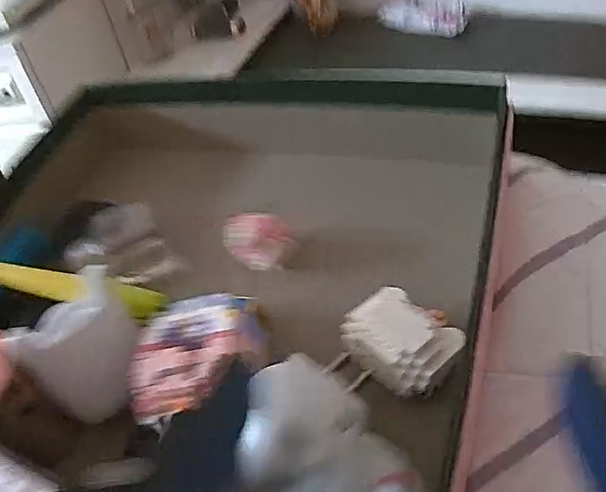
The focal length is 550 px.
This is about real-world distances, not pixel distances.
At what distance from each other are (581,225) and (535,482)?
133 mm

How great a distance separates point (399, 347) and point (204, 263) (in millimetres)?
127

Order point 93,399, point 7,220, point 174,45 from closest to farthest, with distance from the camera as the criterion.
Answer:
point 93,399, point 7,220, point 174,45

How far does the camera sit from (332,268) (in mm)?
266

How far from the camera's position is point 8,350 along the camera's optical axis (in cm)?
20.5

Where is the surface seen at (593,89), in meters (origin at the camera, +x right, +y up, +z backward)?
(0.488, 0.268, -0.817)

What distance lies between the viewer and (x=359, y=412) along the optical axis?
0.15 metres

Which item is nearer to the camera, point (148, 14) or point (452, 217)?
point (452, 217)

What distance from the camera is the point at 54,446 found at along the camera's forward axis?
21.8cm

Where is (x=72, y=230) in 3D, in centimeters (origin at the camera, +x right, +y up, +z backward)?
(-14.1, 0.8, -31.5)

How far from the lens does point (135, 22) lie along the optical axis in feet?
3.54

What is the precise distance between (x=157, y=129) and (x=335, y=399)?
256 millimetres

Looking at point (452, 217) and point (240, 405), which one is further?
point (452, 217)

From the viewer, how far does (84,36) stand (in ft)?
3.35

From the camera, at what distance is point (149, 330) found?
0.21 meters

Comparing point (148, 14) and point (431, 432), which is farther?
point (148, 14)

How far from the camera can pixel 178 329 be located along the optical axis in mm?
209

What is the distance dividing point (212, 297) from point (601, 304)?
16.4 centimetres

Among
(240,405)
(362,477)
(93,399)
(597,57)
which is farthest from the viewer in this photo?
(597,57)

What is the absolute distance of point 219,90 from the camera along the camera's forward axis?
315 mm

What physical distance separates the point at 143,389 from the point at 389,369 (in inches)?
3.64

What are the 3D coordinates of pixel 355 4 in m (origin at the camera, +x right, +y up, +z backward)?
(0.105, 0.556, -1.181)

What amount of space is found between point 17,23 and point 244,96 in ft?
2.66
